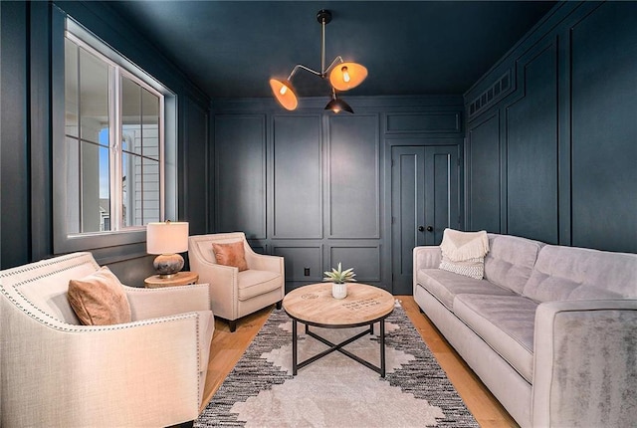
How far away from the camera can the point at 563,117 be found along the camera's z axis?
7.20 ft

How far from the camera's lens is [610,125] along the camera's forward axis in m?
1.81

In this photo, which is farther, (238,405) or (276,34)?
(276,34)

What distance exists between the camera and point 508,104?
293 centimetres

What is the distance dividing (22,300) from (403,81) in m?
3.81

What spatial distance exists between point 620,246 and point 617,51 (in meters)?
1.25

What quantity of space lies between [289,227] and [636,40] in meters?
3.48

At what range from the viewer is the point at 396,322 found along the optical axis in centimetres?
279

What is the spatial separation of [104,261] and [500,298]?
3.03 meters

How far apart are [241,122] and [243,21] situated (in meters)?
1.71

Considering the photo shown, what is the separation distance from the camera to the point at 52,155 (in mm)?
1729

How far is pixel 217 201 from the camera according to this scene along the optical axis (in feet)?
13.0

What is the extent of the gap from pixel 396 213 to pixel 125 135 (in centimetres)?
326

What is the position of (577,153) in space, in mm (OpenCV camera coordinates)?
(1957, -454, 2076)

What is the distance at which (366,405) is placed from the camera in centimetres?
162

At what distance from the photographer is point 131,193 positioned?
8.72 ft

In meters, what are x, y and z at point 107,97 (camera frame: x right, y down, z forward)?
(-1.81, -1.00, 2.36)

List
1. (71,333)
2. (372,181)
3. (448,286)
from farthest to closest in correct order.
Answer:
1. (372,181)
2. (448,286)
3. (71,333)

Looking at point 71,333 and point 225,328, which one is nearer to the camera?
point 71,333

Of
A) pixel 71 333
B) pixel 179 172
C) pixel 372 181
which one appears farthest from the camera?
pixel 372 181

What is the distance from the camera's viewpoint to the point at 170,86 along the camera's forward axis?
302cm

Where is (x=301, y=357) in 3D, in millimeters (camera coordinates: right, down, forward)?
(-135, 1118, 2139)

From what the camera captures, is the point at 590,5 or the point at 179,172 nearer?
the point at 590,5
